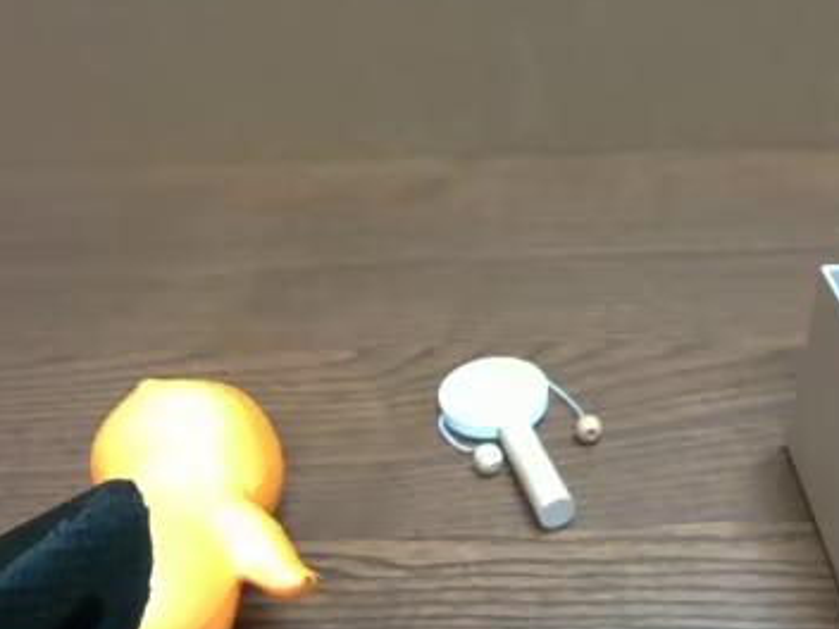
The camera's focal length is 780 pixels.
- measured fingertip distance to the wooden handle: 22 cm
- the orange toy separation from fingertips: 21 cm
